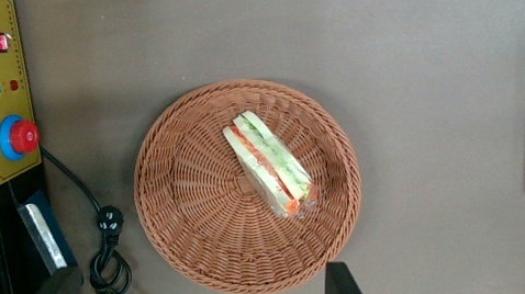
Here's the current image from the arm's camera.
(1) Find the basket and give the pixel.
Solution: [196, 208]
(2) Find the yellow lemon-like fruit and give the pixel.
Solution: I can't answer that: there isn't a yellow lemon-like fruit in the photo.
